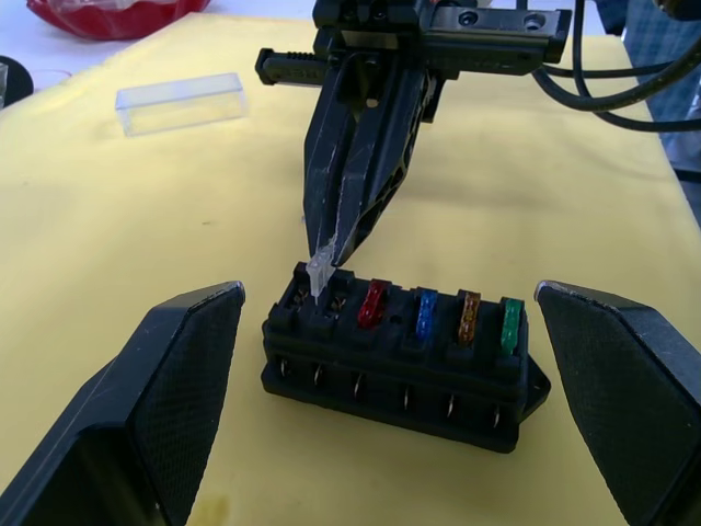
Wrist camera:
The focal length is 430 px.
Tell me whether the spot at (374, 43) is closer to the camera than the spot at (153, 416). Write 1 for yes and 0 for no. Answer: 0
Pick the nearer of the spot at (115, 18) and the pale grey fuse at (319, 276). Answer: The pale grey fuse at (319, 276).
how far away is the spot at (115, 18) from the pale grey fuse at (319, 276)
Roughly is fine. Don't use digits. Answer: Five hundred forty-one millimetres.
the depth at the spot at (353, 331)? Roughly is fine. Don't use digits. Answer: One hundred fifty-two millimetres.
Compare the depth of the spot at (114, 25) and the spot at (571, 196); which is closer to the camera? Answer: The spot at (571, 196).
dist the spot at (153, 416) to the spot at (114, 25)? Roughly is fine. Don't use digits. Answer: Six hundred thirteen millimetres.
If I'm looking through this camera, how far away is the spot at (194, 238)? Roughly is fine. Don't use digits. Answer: Two hundred forty-one millimetres.
